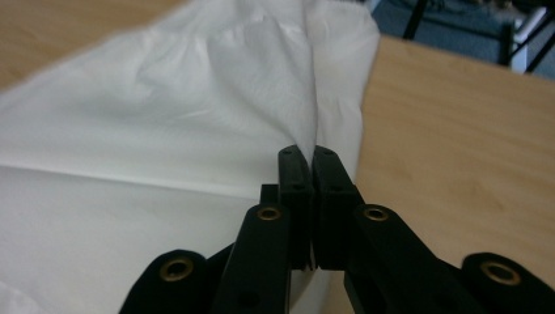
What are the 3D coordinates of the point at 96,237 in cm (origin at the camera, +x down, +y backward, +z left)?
(5.3, -18.7, 11.9)

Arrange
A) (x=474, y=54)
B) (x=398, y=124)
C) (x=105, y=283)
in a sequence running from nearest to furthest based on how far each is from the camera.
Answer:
(x=105, y=283), (x=398, y=124), (x=474, y=54)

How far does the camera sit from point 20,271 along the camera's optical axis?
0.570 feet

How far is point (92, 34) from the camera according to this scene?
33.2 cm

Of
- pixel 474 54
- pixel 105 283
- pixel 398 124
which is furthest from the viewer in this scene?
pixel 474 54

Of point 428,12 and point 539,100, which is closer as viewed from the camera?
point 539,100

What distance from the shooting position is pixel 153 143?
0.223 metres

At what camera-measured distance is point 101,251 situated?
0.182 m

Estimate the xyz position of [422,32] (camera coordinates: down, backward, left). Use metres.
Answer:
(-0.638, -1.428, -0.739)

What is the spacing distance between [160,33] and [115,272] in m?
0.241

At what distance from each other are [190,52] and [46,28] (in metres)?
0.210

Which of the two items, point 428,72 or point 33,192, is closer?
point 33,192

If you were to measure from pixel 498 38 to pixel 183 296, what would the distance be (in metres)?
1.854

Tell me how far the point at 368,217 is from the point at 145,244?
16.3 cm

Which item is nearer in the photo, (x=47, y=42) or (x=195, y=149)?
(x=195, y=149)

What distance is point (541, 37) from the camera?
134.0 cm

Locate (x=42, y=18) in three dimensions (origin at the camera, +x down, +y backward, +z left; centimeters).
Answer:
(-17.3, -35.2, 29.1)

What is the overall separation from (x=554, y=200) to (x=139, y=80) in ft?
1.167

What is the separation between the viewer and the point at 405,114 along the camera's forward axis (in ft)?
0.856

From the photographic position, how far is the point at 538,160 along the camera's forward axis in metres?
0.233

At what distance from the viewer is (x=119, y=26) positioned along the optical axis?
34.3 centimetres

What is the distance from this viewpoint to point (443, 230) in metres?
0.196

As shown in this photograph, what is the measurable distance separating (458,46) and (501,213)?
1.475 m
